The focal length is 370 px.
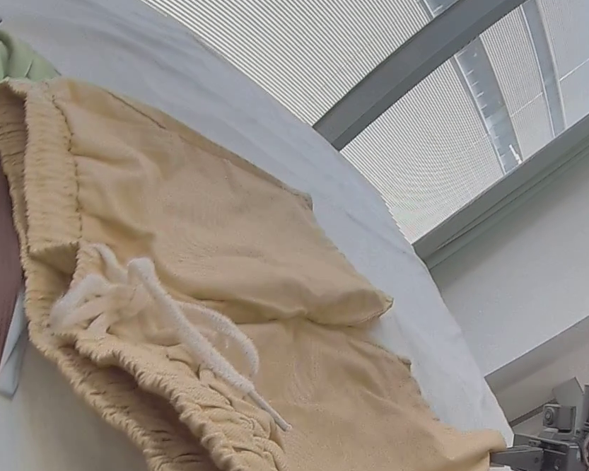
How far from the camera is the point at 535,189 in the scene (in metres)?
2.001

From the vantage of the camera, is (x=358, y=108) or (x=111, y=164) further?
(x=358, y=108)

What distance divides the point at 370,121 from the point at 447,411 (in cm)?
132.2

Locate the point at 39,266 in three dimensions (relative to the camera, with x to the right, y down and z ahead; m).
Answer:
(-0.120, 0.008, 0.152)

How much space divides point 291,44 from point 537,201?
1.618m

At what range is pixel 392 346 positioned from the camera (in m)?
0.497

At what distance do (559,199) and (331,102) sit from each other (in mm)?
1420

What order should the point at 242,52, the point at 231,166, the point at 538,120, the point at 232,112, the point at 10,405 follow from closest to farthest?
the point at 10,405
the point at 231,166
the point at 232,112
the point at 242,52
the point at 538,120

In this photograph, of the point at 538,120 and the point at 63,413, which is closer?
the point at 63,413

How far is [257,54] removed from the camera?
1344 millimetres

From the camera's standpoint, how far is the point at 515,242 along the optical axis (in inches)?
79.33

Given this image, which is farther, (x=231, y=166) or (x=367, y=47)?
(x=367, y=47)

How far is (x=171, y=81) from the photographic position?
21.60 inches

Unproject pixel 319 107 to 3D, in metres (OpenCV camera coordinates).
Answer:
(0.111, -0.557, 1.619)

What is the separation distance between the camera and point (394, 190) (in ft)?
6.321

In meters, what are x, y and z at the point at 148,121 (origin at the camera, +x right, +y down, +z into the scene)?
(-0.126, -0.106, 0.321)

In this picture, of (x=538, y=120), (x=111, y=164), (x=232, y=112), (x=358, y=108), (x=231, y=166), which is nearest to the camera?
(x=111, y=164)

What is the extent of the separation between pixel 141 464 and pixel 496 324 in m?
2.212

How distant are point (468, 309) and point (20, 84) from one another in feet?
7.467

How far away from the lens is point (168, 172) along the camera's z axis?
0.333 meters

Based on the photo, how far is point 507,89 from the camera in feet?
5.466

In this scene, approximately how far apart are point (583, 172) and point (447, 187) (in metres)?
0.849

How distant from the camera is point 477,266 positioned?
2103 millimetres
